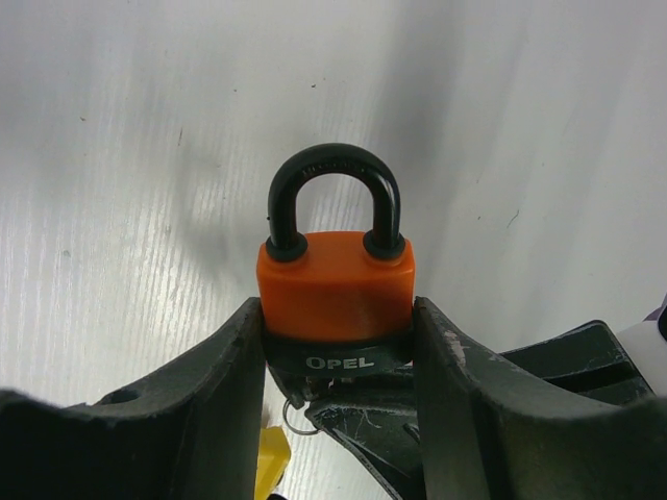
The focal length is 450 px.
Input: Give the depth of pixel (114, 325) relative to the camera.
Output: Approx. 219 mm.
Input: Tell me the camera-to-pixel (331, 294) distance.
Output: Approx. 116 mm.
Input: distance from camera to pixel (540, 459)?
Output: Approx. 50 mm.
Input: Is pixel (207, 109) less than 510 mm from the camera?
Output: Yes.
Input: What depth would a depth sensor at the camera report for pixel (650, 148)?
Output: Approx. 429 mm.
